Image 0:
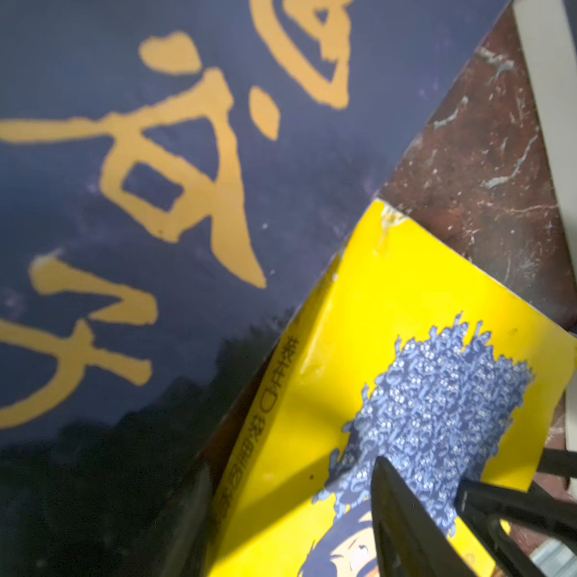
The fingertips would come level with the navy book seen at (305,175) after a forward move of 1.0 cm.
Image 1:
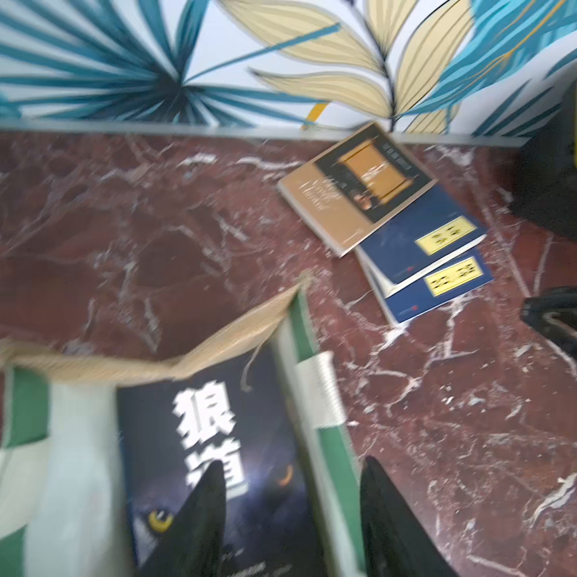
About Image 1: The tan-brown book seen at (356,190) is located 44.7 cm from the end effector's fingertips.
